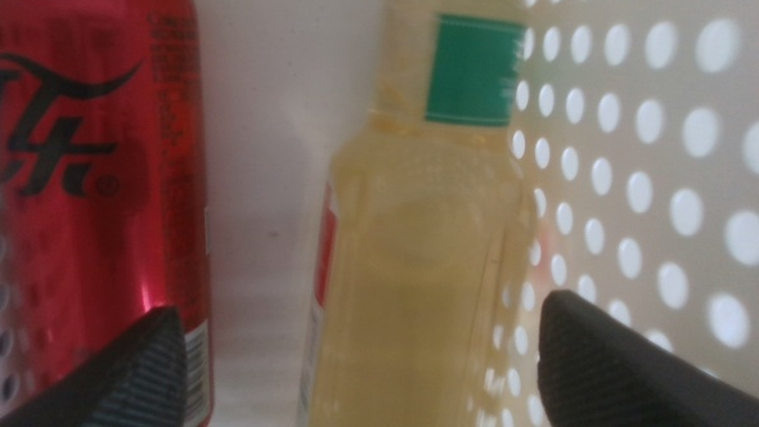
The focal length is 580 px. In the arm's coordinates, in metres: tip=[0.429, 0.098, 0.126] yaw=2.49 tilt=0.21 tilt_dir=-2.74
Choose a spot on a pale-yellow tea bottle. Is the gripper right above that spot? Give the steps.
Pale-yellow tea bottle: at (417, 260)
Going straight down, the gripper lands at: (349, 288)
Offset right in the picture ≈ 0.017 m
Offset up in the picture ≈ 0.007 m
Picture right, in the arm's axes = (cos(yaw), sin(yaw)) = (cos(2.49), sin(2.49)) = (-0.795, 0.606)
Picture up, in the arm's axes = (-sin(yaw), cos(yaw)) = (-0.606, -0.795)
Move = offset right × picture right + offset up × picture up = 0.017 × (-0.795, 0.606) + 0.007 × (-0.606, -0.795) = (-0.018, 0.005) m
New position = tip + move = (0.429, 0.098) + (-0.018, 0.005) = (0.411, 0.103) m
Distance to move = √((-0.018)² + 0.005²) = 0.019 m
Lined up (within 0.02 m)? 0.019 < 0.02, so yes
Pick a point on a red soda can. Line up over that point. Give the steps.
Red soda can: at (90, 170)
Going straight down, the gripper lands at: (349, 288)
Offset right in the picture ≈ -0.064 m
Offset up in the picture ≈ 0.034 m
Picture right, in the arm's axes = (cos(yaw), sin(yaw)) = (cos(2.49), sin(2.49)) = (-0.795, 0.606)
Picture up, in the arm's axes = (-sin(yaw), cos(yaw)) = (-0.606, -0.795)
Move = offset right × picture right + offset up × picture up = -0.064 × (-0.795, 0.606) + 0.034 × (-0.606, -0.795) = (0.030, -0.066) m
New position = tip + move = (0.429, 0.098) + (0.030, -0.066) = (0.459, 0.032) m
Distance to move = √(0.030² + (-0.066)²) = 0.072 m
Lined up already (within 0.02 m)? 0.072 ≥ 0.02, so no
